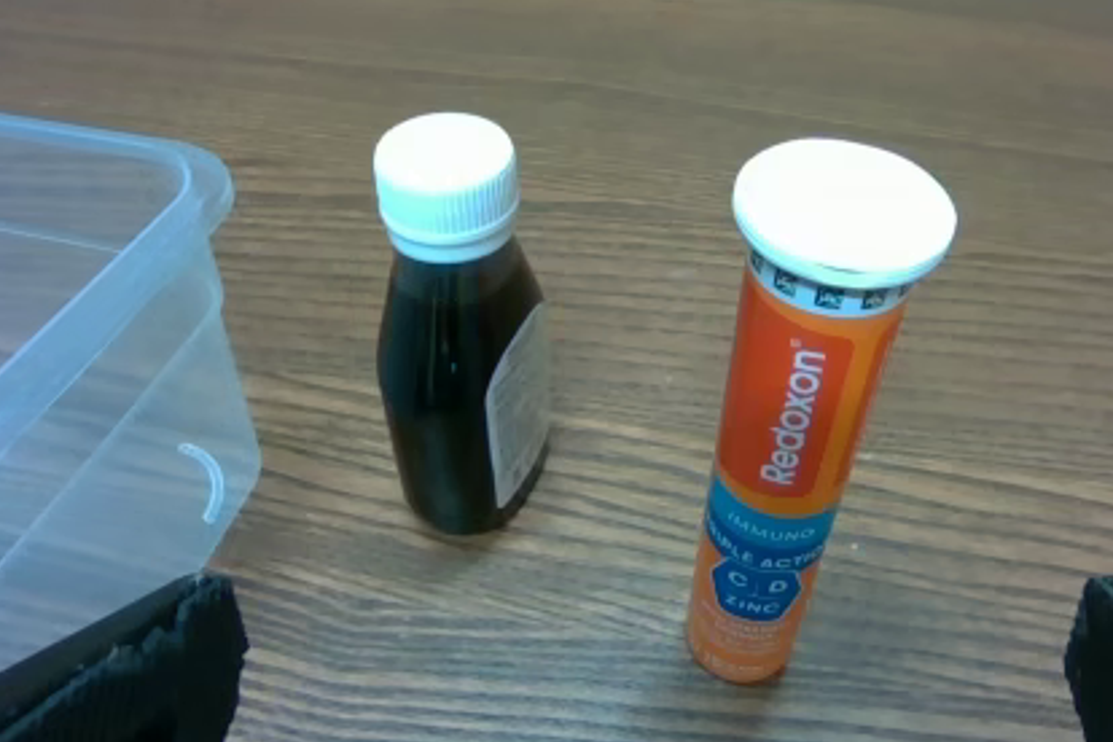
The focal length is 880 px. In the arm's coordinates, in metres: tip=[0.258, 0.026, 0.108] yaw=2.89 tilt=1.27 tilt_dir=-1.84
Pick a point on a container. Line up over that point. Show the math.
Container: at (845, 213)
Going straight down, the gripper lands: below the picture
Gap right in the picture: about 0.029 m
Gap up in the picture: about 0.060 m
Picture right, in the arm's axes = (cos(yaw), sin(yaw)) = (cos(2.89), sin(2.89)) = (-0.969, 0.249)
Picture up, in the arm's axes = (-sin(yaw), cos(yaw)) = (-0.249, -0.969)
Move = gap right * picture right + gap up * picture up = 0.029 * (-0.969, 0.249) + 0.060 * (-0.249, -0.969) = (-0.043, -0.051) m
Target = tip + move = (0.258, 0.026) + (-0.043, -0.051) = (0.215, -0.025) m
Length of the move = sqrt((-0.043)^2 + (-0.051)^2) = 0.067 m
Lined up already (within 0.02 m)? 0.067 >= 0.02, so no
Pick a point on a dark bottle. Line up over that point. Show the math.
Dark bottle: at (463, 348)
Going straight down, the gripper lands: below the picture
Gap right in the picture: about -0.039 m
Gap up in the picture: about 0.094 m
Picture right, in the arm's axes = (cos(yaw), sin(yaw)) = (cos(2.89), sin(2.89)) = (-0.969, 0.249)
Picture up, in the arm's axes = (-sin(yaw), cos(yaw)) = (-0.249, -0.969)
Move = gap right * picture right + gap up * picture up = -0.039 * (-0.969, 0.249) + 0.094 * (-0.249, -0.969) = (0.014, -0.101) m
Target = tip + move = (0.258, 0.026) + (0.014, -0.101) = (0.272, -0.075) m
Length of the move = sqrt(0.014^2 + (-0.101)^2) = 0.102 m
Lined up already (within 0.02 m)? 0.102 >= 0.02, so no
